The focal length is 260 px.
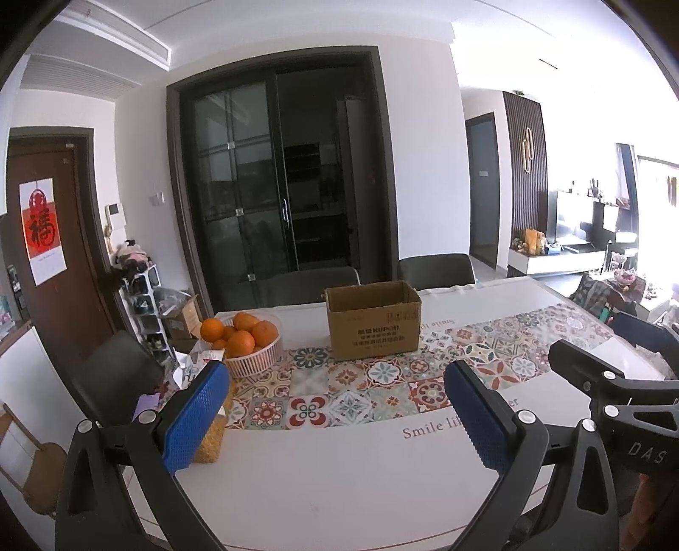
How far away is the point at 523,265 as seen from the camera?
7.848 ft

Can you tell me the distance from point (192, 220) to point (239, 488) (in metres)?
1.89

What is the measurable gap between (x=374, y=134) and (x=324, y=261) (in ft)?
3.58

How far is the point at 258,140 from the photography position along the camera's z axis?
156.6 centimetres

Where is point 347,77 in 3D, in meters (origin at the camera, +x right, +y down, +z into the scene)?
(0.085, -1.612, 1.511)

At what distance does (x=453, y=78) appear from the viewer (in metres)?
1.32

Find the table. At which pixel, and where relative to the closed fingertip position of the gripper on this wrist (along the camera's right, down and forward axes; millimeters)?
(323, 475), offset (-23, 295, 242)

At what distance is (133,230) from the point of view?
63.63 inches

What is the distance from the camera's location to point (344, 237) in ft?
6.69

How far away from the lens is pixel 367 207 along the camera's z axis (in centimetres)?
192.1

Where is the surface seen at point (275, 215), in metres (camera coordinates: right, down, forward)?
(-0.437, -0.524, 1.787)

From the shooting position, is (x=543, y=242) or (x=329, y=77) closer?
(x=329, y=77)

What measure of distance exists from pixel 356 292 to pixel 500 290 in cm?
66.1

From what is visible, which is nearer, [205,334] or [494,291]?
[205,334]

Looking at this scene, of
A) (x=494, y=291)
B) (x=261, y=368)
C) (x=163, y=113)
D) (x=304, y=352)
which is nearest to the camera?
(x=261, y=368)

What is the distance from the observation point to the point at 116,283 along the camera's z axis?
145.4cm

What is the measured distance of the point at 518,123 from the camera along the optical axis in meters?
2.04

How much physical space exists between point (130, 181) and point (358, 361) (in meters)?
2.15
